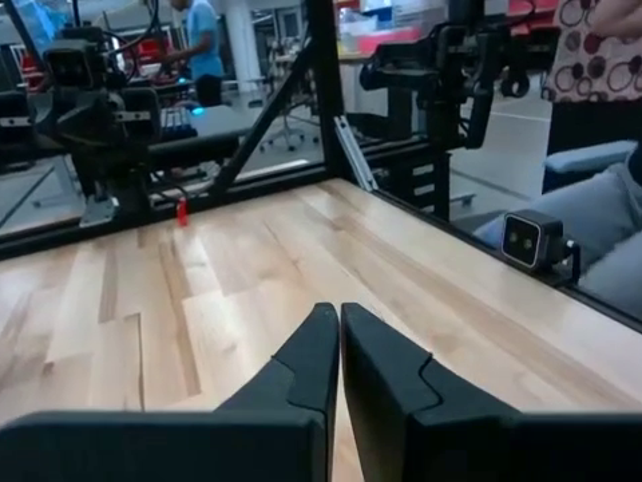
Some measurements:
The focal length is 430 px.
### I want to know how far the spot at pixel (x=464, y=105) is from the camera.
about 84.8 cm

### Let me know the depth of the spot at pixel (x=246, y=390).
about 6.3 cm

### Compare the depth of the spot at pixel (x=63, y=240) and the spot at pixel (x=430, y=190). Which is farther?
the spot at pixel (x=430, y=190)

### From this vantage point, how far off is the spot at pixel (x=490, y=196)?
about 286.1 cm

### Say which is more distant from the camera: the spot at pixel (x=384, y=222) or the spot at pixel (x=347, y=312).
the spot at pixel (x=384, y=222)

